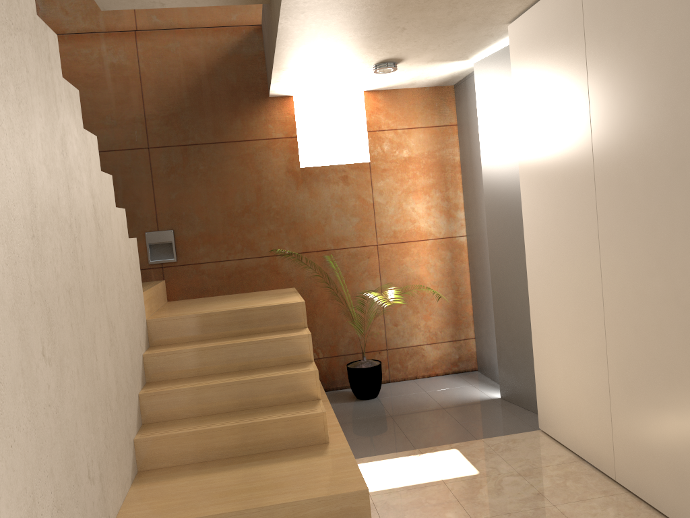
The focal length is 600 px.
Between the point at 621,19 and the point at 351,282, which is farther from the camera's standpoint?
the point at 351,282

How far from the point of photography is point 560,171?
315 cm

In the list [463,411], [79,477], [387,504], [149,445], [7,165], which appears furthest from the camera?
[463,411]

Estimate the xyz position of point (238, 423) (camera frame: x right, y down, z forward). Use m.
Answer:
(-0.59, 0.91, 3.32)

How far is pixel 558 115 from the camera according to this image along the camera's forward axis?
3.12 m

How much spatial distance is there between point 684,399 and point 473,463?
1.28 m

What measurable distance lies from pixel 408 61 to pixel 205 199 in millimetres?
1958

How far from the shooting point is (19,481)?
1.74 meters

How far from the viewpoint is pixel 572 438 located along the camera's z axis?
131 inches

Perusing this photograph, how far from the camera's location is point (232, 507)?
2703 mm

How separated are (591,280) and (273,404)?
1918 mm

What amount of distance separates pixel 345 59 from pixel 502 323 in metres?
2.18

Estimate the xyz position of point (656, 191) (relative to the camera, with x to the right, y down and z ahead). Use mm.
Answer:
(1269, -273, 2433)

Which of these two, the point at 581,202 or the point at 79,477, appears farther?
the point at 581,202

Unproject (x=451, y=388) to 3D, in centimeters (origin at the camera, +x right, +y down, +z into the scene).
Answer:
(87, 106, 491)

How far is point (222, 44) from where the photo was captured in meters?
4.88

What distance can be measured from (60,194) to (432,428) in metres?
2.76

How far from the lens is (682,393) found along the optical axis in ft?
7.89

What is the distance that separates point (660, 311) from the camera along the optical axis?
249cm

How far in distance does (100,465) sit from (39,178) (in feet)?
4.08

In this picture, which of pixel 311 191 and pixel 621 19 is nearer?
pixel 621 19

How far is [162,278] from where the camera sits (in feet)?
16.1

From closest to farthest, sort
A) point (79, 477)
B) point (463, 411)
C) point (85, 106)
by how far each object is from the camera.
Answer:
point (79, 477) < point (463, 411) < point (85, 106)
